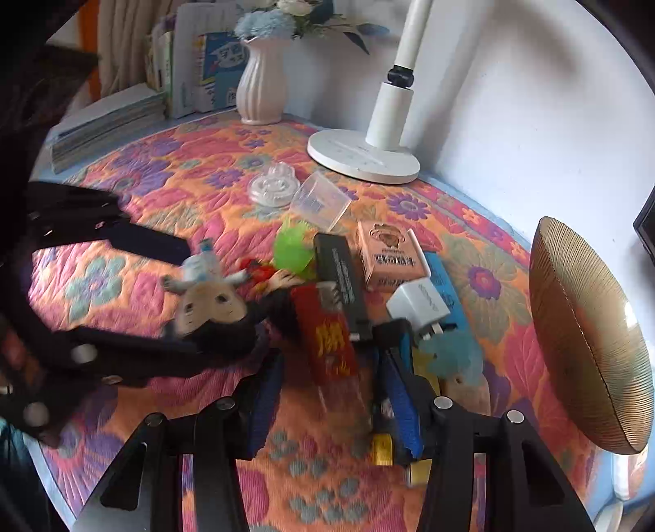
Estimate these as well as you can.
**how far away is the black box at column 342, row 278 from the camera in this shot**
16 cm

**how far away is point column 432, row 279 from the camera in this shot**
17 cm

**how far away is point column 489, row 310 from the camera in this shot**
18 cm

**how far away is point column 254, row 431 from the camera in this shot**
7 cm

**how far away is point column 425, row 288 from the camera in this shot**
15 cm

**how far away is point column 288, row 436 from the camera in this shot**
11 cm

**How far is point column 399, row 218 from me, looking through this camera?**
24 cm

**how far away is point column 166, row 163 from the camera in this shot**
24 cm

